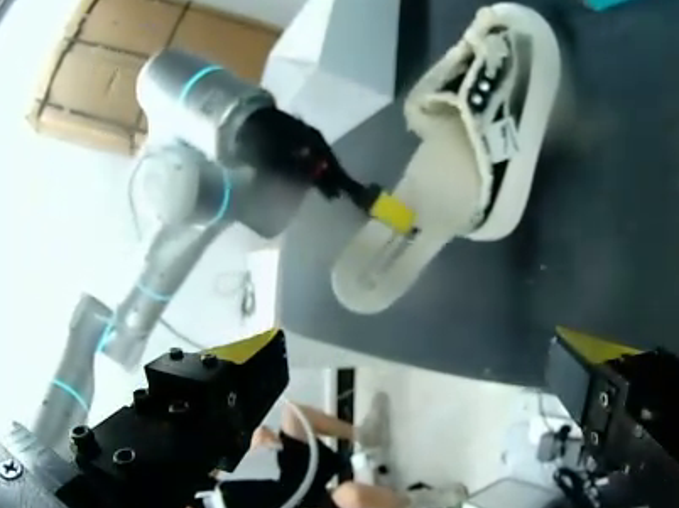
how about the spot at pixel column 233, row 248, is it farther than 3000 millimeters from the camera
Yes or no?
no

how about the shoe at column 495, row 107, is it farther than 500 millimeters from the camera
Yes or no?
no

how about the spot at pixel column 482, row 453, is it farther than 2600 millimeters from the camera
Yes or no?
no

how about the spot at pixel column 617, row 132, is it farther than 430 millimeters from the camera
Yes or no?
no

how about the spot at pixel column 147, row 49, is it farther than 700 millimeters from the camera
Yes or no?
yes

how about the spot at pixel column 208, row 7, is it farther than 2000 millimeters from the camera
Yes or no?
no

